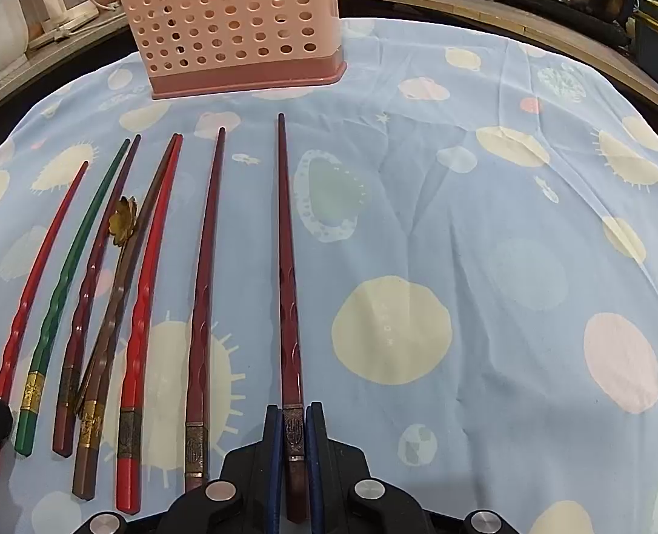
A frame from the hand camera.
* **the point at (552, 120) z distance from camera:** 24 centimeters
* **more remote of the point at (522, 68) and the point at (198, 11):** the point at (522, 68)
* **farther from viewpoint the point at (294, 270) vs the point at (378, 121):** the point at (378, 121)
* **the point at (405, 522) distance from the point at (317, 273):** 11 centimeters
